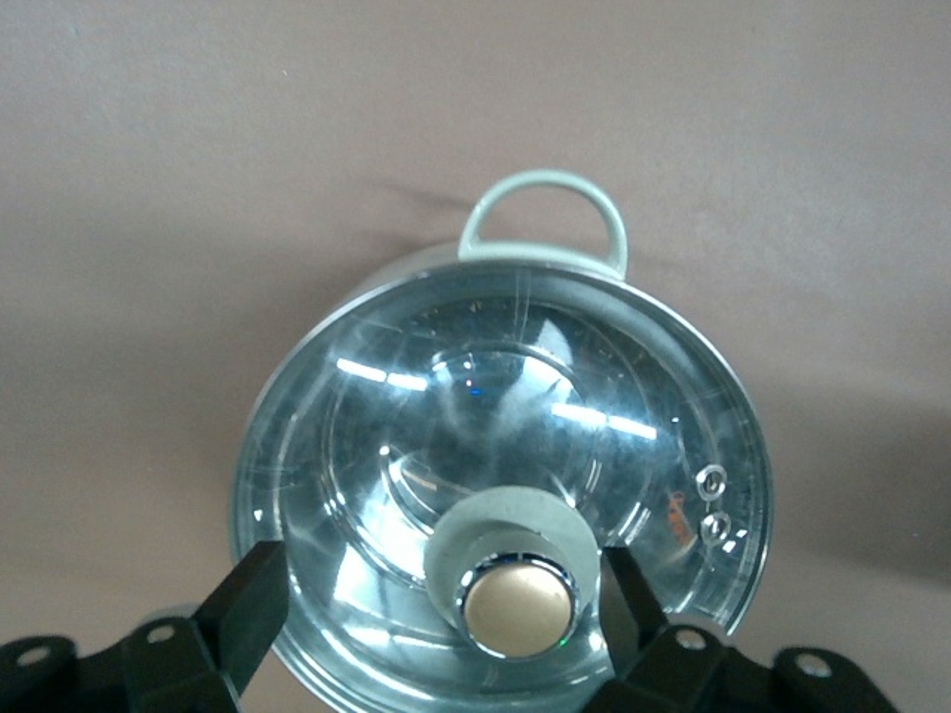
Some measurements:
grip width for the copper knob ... 4 centimetres
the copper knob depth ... 20 centimetres
